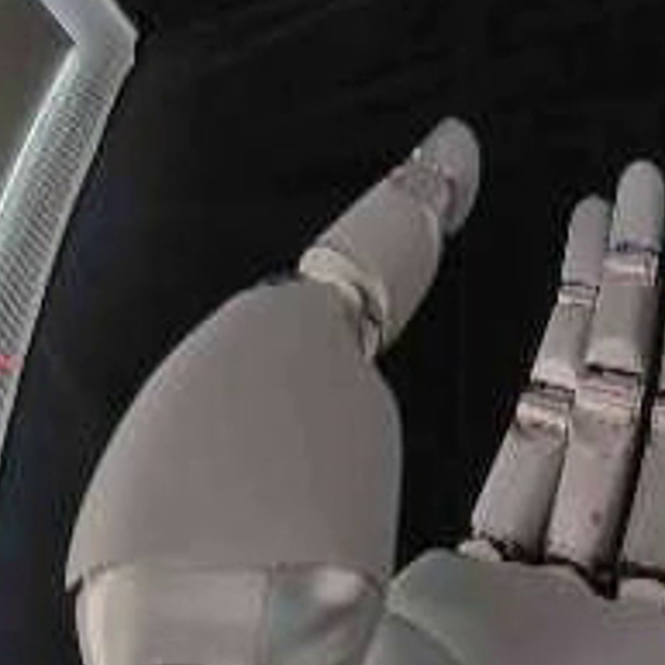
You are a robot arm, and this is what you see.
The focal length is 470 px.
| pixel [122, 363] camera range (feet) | 4.0 |
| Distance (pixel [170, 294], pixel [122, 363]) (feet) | 0.7 |
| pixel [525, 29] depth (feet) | 2.9 |
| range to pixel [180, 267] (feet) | 3.9 |
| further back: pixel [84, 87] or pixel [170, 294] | pixel [84, 87] |
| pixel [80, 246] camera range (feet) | 5.0 |
